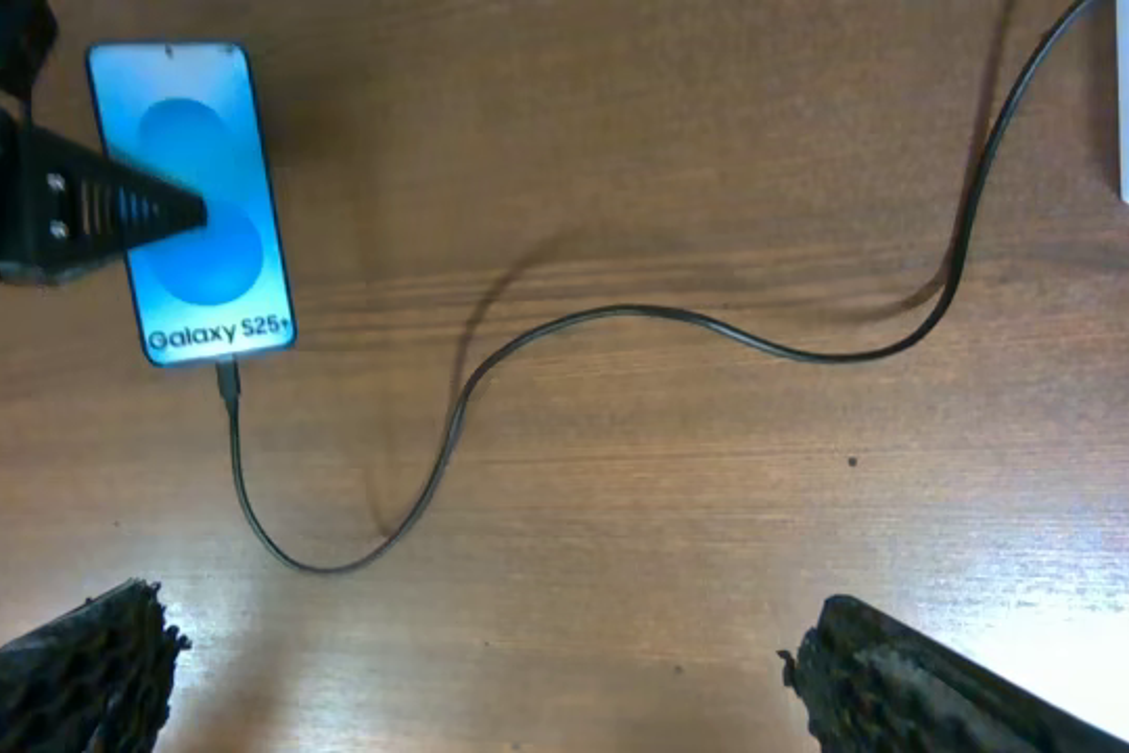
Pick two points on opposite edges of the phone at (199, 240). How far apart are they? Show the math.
Actual span: about 15.9 cm
Edges: (164, 43), (221, 356)
Apparent span = sqrt((221 - 164)^2 + (356 - 43)^2) = 318 px
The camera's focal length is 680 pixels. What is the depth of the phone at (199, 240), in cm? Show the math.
Depth = focal length * actual span / apparent span = 680 * 15.9 / 318 = 34.0 cm
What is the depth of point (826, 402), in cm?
32.5
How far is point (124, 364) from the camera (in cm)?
45.3
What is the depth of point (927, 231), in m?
0.31
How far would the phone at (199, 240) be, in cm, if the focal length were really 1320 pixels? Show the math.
Depth = focal length * actual span / apparent span = 1320 * 15.9 / 318 = 66.0 cm
